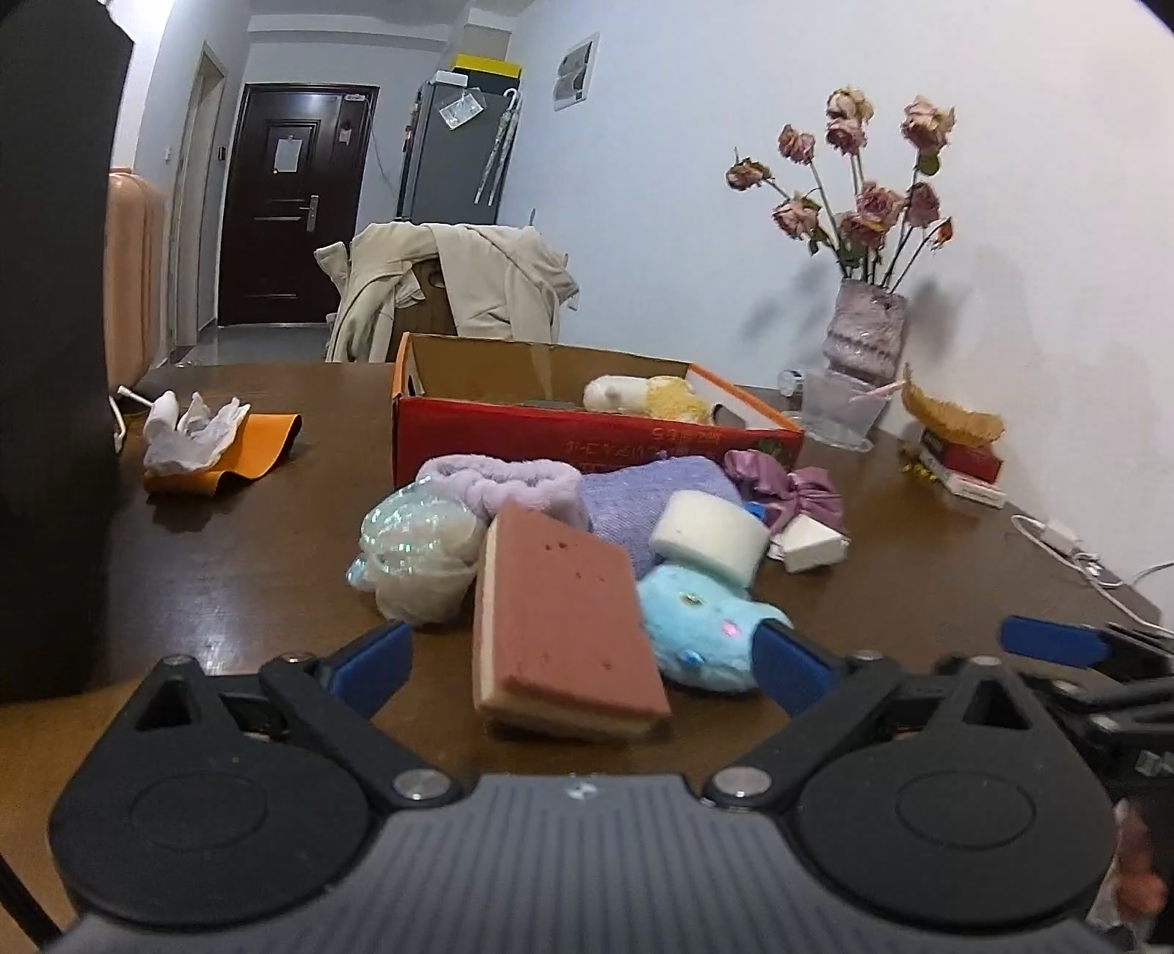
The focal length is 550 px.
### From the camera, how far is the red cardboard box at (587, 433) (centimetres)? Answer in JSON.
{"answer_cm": 38.1}

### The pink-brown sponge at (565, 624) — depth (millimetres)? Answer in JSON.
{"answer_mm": 207}

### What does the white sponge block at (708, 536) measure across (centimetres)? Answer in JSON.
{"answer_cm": 3.7}

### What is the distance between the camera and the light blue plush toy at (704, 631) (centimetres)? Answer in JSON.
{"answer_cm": 23.7}

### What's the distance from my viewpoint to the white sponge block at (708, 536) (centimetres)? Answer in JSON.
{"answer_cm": 26.3}

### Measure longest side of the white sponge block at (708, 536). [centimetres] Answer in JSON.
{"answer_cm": 5.7}

